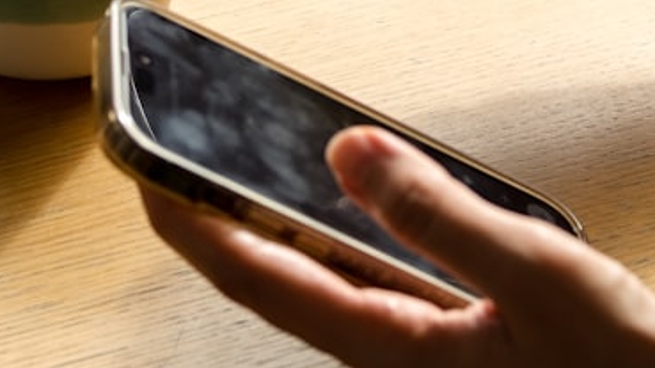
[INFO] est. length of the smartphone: 0.144 m
